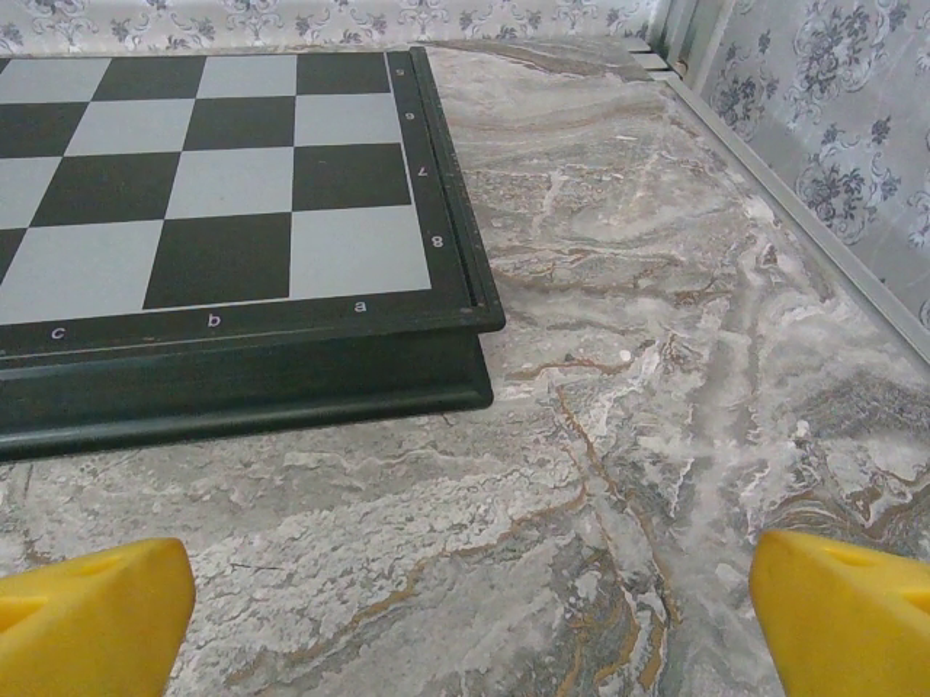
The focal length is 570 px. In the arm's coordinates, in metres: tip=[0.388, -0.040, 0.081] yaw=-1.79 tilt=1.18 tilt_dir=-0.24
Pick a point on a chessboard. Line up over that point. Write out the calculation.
Chessboard: at (218, 218)
Spot straight below the gripper: (461, 663)
Gap right in the image ≈ -0.079 m
Gap up in the image ≈ 0.117 m
Image right, in the arm's axes = (cos(yaw), sin(yaw)) = (cos(-1.79), sin(-1.79)) = (-0.217, -0.976)
Image up, in the arm's axes = (-sin(yaw), cos(yaw)) = (0.976, -0.217)
Move = gap right × image right + gap up × image up = -0.079 × (-0.217, -0.976) + 0.117 × (0.976, -0.217) = (0.131, 0.052) m
Goal = tip + move = (0.388, -0.040) + (0.131, 0.052) = (0.519, 0.012) m
Distance to move = √(0.131² + 0.052²) = 0.141 m
Lined up before the move (within 0.02 m)? 0.141 ≥ 0.02, so no
